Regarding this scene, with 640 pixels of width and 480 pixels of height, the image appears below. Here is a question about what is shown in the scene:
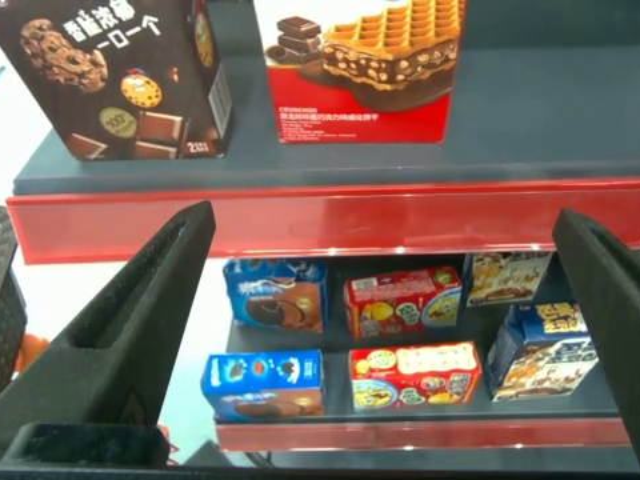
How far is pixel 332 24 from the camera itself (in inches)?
7.57

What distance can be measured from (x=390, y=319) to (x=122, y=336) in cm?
50.9

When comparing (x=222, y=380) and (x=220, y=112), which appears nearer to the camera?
(x=220, y=112)

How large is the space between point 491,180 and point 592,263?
13.6 cm

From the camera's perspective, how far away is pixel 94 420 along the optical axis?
6.8cm

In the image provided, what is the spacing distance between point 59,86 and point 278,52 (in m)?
0.109

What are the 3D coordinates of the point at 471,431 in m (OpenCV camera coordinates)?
(0.181, 0.229, 0.506)

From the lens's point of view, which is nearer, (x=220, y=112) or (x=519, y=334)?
(x=220, y=112)

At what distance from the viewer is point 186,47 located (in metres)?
0.205

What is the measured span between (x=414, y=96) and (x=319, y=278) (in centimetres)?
36.7

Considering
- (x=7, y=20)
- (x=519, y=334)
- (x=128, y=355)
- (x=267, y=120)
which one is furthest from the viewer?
(x=519, y=334)

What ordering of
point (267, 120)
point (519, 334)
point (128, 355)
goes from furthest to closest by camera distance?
point (519, 334)
point (267, 120)
point (128, 355)

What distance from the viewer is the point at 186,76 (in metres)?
0.216

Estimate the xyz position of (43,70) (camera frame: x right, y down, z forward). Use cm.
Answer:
(-13.0, -8.0, 21.3)

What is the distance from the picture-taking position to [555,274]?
0.597 m

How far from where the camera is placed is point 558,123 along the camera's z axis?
24.7 cm

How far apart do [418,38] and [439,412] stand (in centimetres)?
43.6

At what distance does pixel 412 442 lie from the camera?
0.524 metres

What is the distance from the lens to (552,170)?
226 mm

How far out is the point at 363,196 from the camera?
0.226 meters

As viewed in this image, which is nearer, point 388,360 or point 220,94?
point 220,94

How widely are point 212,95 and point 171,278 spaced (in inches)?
6.33

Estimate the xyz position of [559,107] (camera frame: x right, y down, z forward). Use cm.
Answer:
(14.6, -8.1, 25.6)
